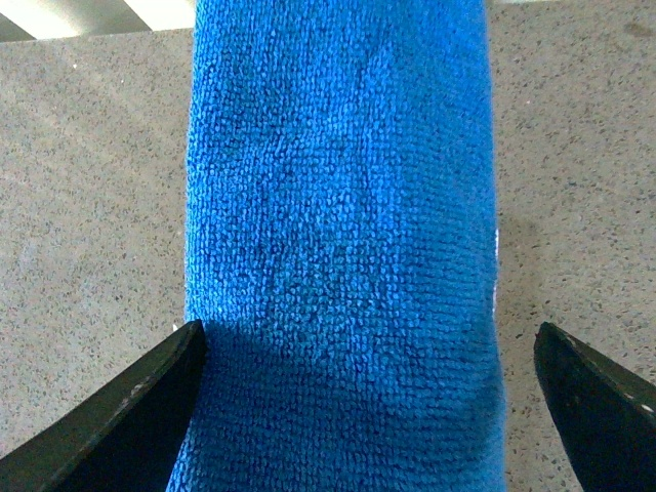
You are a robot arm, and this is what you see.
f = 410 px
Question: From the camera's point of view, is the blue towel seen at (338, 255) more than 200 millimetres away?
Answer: No.

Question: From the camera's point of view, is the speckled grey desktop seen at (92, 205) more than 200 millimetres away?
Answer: Yes.

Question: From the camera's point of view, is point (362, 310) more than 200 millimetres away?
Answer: No.

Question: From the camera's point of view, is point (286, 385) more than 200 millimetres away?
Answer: No.

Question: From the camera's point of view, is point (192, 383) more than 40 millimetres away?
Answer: Yes.

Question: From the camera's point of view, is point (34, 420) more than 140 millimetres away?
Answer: Yes.

